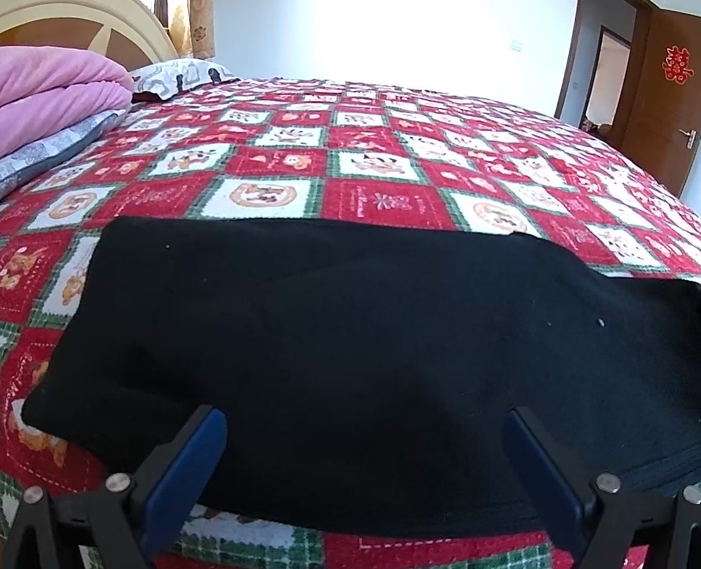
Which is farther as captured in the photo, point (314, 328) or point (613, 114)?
point (613, 114)

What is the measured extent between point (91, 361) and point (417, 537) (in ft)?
0.485

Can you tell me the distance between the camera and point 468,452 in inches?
4.52

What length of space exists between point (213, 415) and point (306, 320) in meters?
0.058

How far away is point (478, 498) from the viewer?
0.343ft

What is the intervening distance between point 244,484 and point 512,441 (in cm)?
9.1

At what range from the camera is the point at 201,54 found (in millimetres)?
1351

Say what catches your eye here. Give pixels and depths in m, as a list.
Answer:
- bed [372,163]: 0.341 m

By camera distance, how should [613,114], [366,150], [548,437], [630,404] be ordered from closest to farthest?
[548,437] → [630,404] → [366,150] → [613,114]

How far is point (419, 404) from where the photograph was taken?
0.126 metres

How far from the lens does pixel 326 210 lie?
242mm

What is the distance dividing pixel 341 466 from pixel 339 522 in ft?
0.068

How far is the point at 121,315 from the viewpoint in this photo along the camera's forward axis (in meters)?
0.129

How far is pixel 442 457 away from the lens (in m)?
0.113

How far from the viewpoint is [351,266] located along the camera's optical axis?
16.3 cm

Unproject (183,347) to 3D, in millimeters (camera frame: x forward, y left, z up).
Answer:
(126, 67, -24)

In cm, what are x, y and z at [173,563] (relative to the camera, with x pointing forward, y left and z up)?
(8.5, 6.7, -10.1)

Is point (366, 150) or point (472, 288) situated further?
point (366, 150)
